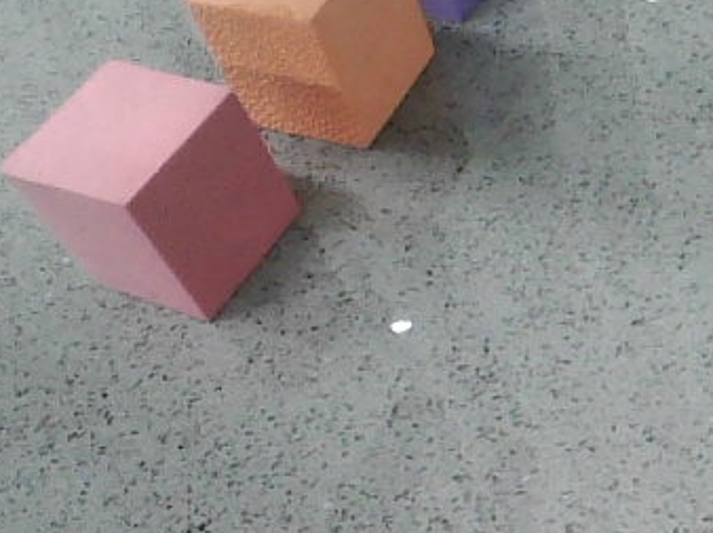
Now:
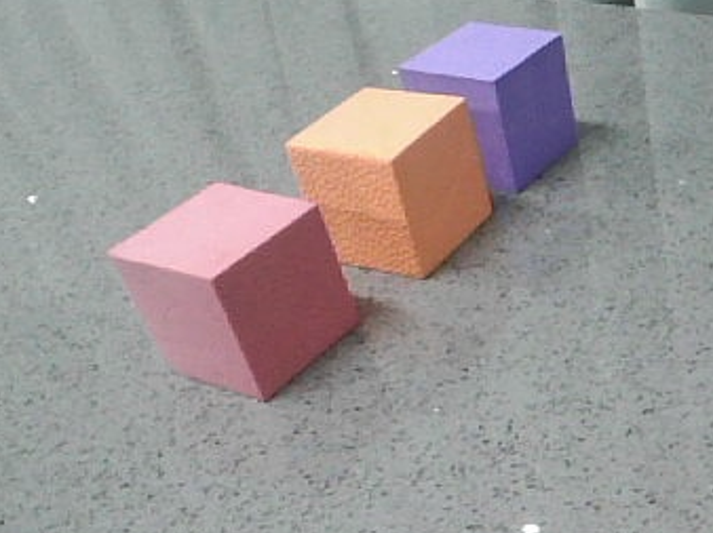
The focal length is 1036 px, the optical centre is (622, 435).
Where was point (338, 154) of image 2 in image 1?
[249, 12]
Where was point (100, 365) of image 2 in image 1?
[16, 278]
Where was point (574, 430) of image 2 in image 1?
[558, 350]
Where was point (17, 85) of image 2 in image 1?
out of view
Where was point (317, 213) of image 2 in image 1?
[235, 99]
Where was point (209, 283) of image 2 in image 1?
[122, 207]
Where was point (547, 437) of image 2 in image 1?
[529, 359]
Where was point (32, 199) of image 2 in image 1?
out of view
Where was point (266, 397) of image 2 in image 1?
[211, 316]
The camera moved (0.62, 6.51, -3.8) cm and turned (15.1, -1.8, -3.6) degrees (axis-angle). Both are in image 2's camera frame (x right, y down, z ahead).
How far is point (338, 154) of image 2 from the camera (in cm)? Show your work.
In image 1: (249, 12)
Lens distortion: small
With the camera's turn undone = (249, 12) rotated by (-15.1, 1.8, 3.6) degrees = (327, 289)
Disparity in y = 289 - 154 = 135 px
Pixels from centre = 289 - 435 = -146 px
Depth = (focal length * move down - pixels from centre * move ahead) / disparity = (1036 * 6.51 - (-146) * (-3.8)) / 135 = (6744.36 - 554.8) / 135 = 6189.56 / 135 = 45.8 cm
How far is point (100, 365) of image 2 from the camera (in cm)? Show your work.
In image 1: (16, 278)
Lens distortion: too large to triangulate
Depth by eye ~ 45.8 cm
